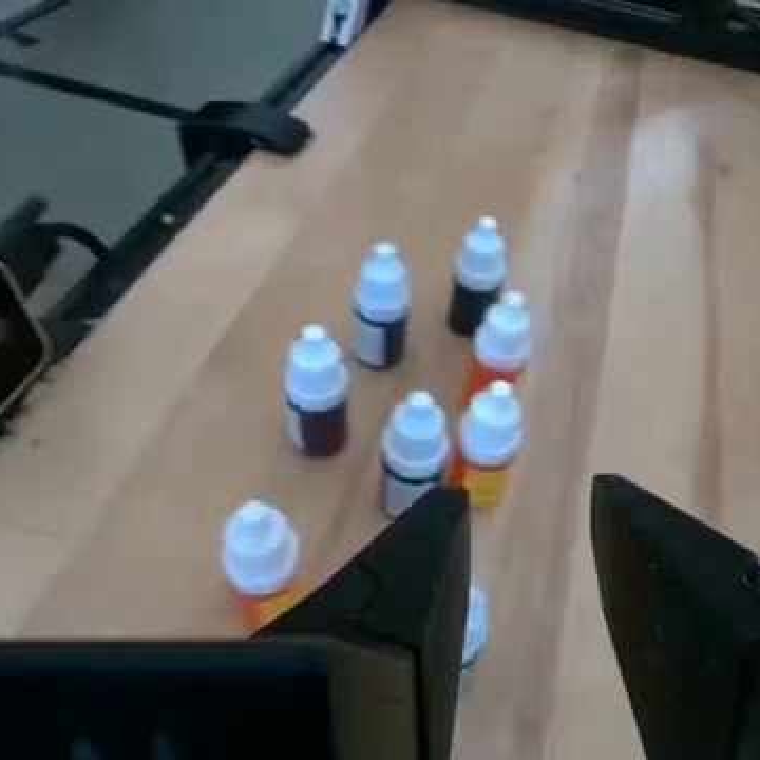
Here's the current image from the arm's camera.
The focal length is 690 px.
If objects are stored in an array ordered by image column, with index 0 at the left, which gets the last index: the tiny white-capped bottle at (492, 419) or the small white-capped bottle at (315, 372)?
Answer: The tiny white-capped bottle
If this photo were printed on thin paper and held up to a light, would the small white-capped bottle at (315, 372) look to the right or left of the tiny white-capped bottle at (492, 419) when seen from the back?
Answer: Right
